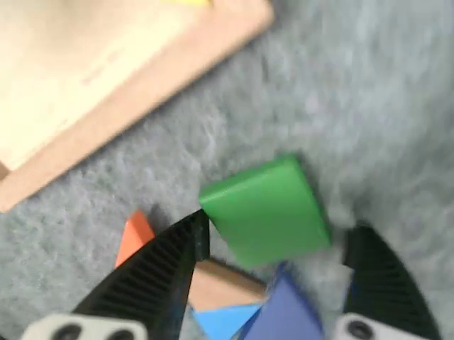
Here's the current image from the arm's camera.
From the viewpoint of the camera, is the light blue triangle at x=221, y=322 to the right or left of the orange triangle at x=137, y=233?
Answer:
Right
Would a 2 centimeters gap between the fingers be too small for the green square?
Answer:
Yes
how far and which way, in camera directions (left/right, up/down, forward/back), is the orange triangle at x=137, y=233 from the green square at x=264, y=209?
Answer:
Left 4.6 centimeters, then down 1.0 centimeters, then forward 0.9 centimeters
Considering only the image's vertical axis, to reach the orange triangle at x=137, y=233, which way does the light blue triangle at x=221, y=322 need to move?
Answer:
Up
